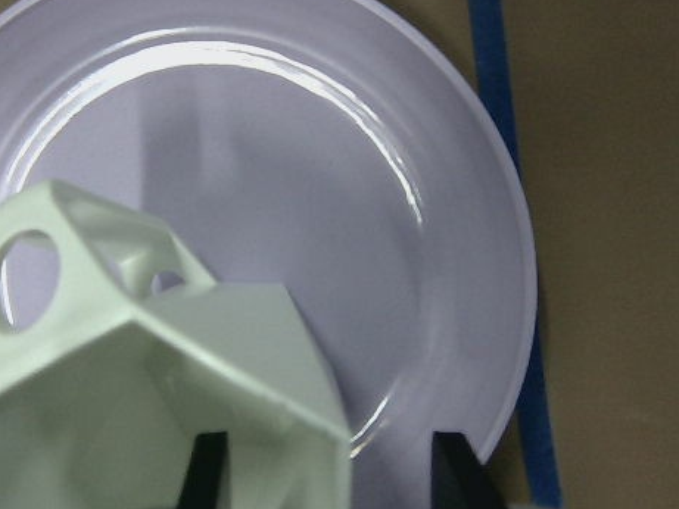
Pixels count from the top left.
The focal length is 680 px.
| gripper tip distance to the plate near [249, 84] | 4.6 inches. |
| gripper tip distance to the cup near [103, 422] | 2.4 inches. |
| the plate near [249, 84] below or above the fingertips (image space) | Above. |
